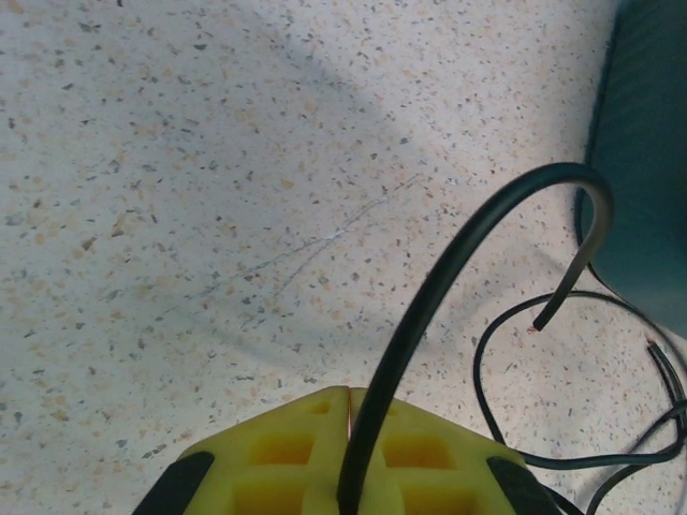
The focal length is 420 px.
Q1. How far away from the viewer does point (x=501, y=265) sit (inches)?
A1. 8.1 inches.

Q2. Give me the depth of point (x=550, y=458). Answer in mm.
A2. 201 millimeters.

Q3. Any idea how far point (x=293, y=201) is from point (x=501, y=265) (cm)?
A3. 11.0 centimeters.

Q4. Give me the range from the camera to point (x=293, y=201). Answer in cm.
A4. 16.1 centimeters.

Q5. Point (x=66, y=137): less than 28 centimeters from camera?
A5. Yep.

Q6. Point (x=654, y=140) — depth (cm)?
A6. 20.0 centimeters.

